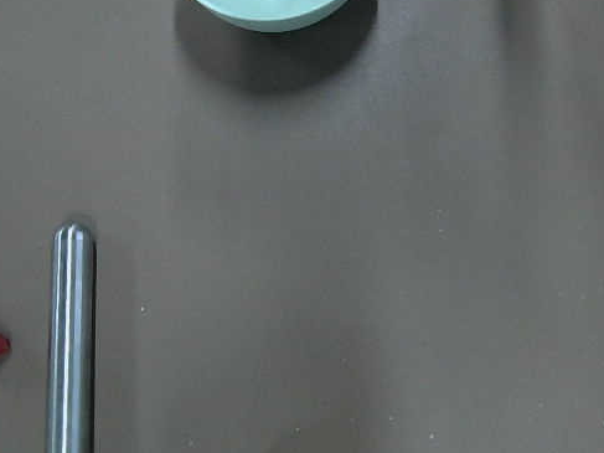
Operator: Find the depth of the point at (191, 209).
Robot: Looks like 0.364 m.
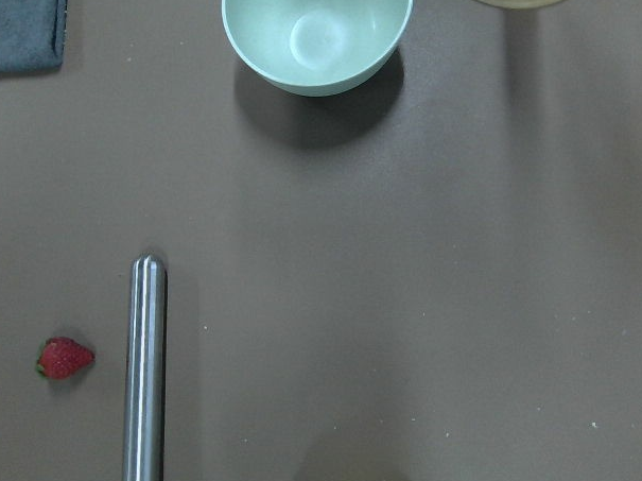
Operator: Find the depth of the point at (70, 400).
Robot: Looks like 0.371 m.
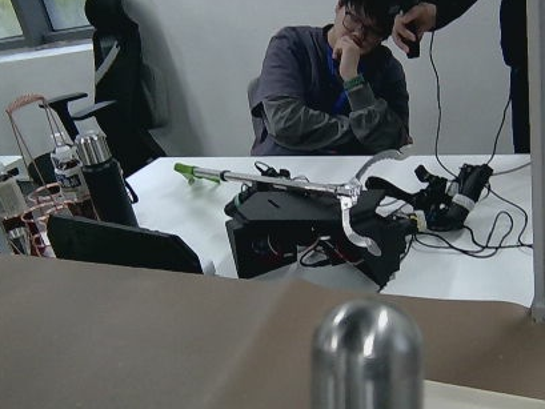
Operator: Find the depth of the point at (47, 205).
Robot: Looks like 1.345 m.
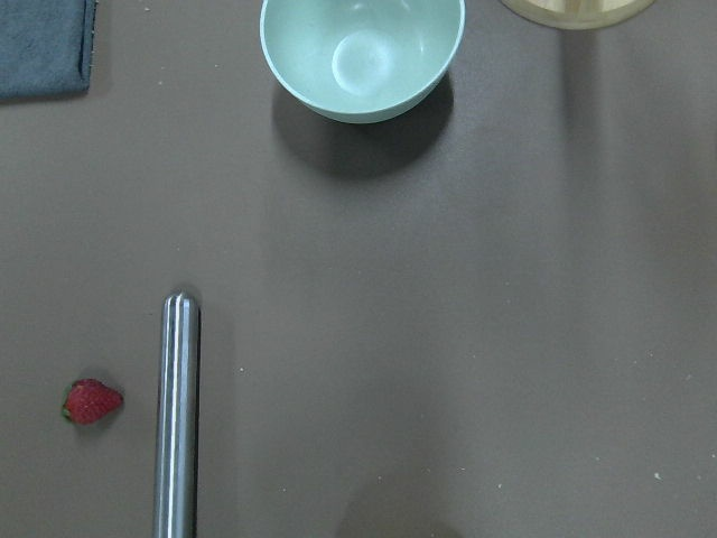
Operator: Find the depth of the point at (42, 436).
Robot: Looks like 0.374 m.
